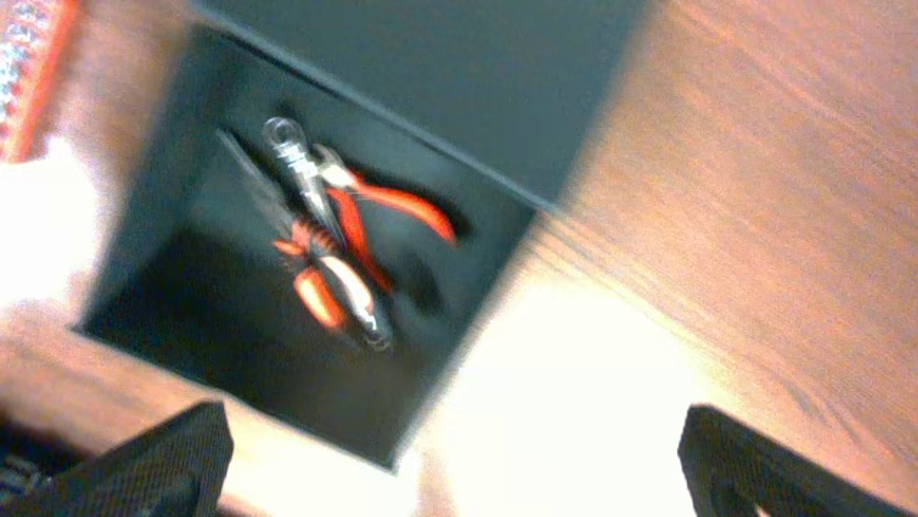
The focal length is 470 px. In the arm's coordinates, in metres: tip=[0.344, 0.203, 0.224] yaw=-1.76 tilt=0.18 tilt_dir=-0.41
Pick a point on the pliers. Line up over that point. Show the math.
Pliers: at (330, 282)
Going straight down, the gripper lands at: (443, 225)
Gap right in the image ≈ -0.079 m
Gap up in the image ≈ -0.042 m
Image right, in the arm's axes = (cos(yaw), sin(yaw)) = (cos(-1.76), sin(-1.76)) = (-0.188, -0.982)
Image up, in the arm's axes = (-sin(yaw), cos(yaw)) = (0.982, -0.188)
Move = gap right · image right + gap up · image up = -0.079 · (-0.188, -0.982) + (-0.042) · (0.982, -0.188) = (-0.026, 0.085) m
Goal = tip + move = (0.344, 0.203) + (-0.026, 0.085) = (0.318, 0.288) m
Length of the move = √((-0.026)² + 0.085²) = 0.089 m
Lined up already (within 0.02 m)? 0.089 ≥ 0.02, so no
